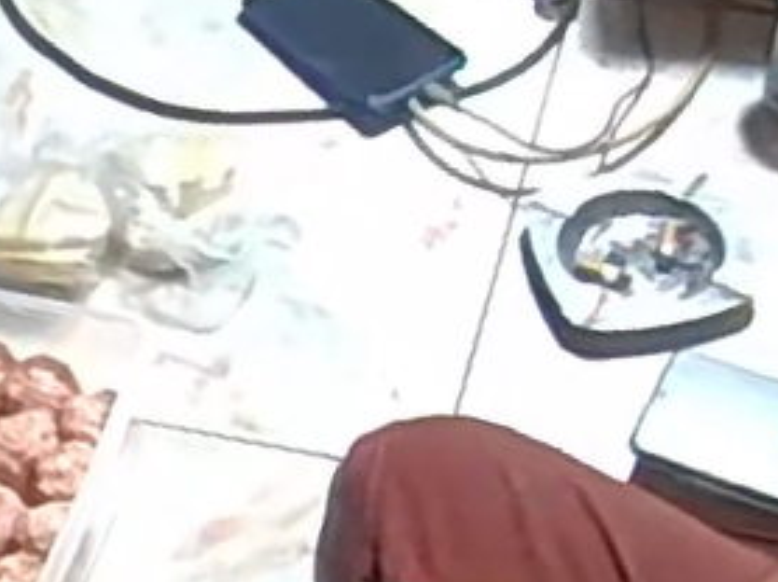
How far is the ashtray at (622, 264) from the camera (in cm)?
91.3
